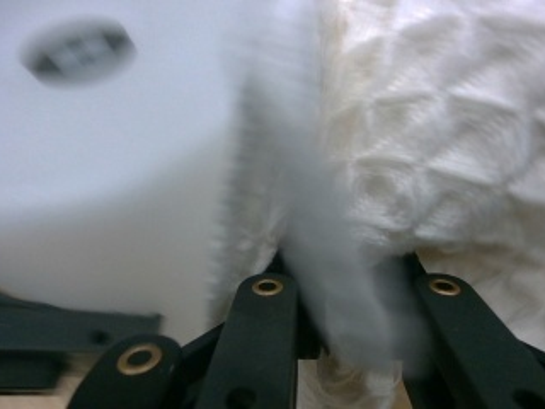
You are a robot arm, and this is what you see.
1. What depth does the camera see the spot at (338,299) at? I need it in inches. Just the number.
3.0
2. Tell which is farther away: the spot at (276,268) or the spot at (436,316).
spot at (276,268)
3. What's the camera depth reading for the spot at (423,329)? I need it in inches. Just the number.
2.6
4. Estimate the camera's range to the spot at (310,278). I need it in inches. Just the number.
3.2
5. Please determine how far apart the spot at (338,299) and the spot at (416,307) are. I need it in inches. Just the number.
0.6
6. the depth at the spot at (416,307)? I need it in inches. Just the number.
2.7
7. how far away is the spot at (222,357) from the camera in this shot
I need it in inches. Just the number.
2.2
